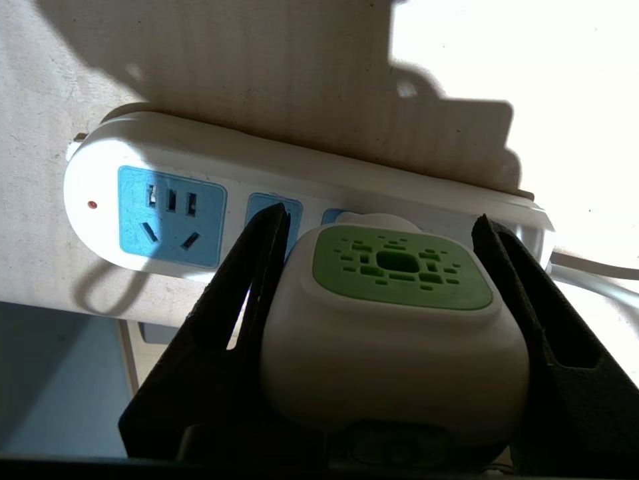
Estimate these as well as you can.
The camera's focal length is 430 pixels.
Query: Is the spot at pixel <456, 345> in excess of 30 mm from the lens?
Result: Yes
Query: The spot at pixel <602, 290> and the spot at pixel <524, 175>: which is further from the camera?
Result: spot at pixel <602, 290>
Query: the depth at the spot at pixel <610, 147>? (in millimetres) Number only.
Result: 171
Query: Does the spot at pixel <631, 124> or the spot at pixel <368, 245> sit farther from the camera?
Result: spot at pixel <631, 124>
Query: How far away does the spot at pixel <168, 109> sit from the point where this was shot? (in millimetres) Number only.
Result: 161
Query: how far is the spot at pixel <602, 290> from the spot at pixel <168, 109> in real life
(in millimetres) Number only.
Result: 215
